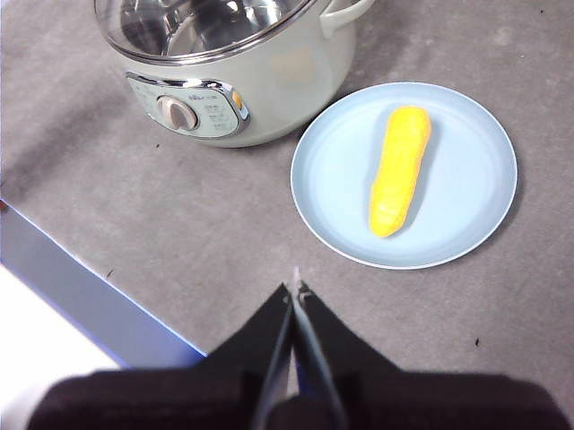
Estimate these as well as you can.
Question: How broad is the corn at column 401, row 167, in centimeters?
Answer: ~3.5 centimeters.

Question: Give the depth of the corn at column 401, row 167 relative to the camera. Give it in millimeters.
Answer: ~357 millimeters.

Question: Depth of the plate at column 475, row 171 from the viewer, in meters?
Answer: ~0.372 meters.

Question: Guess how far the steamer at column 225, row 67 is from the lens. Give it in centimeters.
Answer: ~33.2 centimeters.

